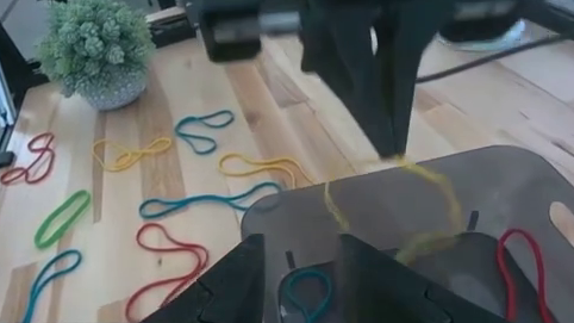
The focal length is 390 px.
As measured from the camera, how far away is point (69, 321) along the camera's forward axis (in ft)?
0.987

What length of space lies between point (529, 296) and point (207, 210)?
0.877 ft

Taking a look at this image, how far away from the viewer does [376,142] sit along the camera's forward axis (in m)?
0.203

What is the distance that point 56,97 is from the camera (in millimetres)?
594

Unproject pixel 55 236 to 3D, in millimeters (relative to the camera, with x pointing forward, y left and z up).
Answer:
(373, 235, -76)

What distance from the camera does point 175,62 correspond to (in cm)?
61.6

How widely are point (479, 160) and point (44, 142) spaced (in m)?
0.514

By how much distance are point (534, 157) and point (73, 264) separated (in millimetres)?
381

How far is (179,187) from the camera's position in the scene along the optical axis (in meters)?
0.400

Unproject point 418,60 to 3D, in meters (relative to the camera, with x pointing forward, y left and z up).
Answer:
(0.203, -0.066, 0.051)

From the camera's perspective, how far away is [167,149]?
0.451m

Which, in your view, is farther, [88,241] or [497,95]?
[497,95]

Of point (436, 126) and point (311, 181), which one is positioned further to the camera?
point (436, 126)

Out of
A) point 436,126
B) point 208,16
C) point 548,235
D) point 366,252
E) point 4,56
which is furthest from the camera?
point 4,56

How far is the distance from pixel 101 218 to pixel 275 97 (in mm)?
253

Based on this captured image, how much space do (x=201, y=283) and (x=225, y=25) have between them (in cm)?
17.2

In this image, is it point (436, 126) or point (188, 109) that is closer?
point (436, 126)

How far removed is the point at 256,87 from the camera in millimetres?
523

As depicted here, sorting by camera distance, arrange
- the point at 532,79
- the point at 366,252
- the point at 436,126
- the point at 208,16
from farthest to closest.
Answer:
the point at 532,79
the point at 436,126
the point at 208,16
the point at 366,252

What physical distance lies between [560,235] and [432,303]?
0.229 metres

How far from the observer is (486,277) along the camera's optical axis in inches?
11.06

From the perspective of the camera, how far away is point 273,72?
546 millimetres

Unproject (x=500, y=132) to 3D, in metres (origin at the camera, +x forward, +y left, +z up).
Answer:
(0.392, -0.209, 0.028)
